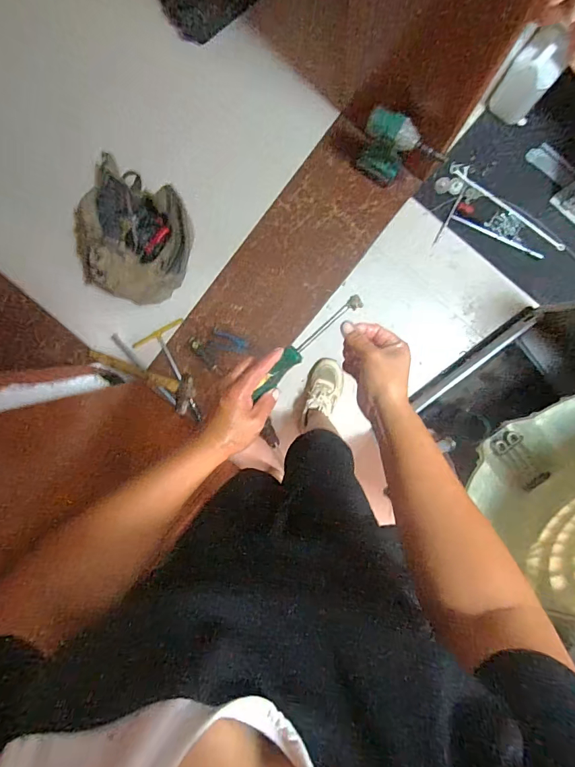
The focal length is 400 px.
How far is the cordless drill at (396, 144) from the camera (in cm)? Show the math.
Edges: (355, 166), (448, 162)
Actual size: about 21.2 cm
Size in pixels = sqrt((448 - 355)^2 + (166 - 162)^2) = 93 px
Depth = focal length * actual size / size in pixels = 400 * 21.2 / 93 = 91.2 cm
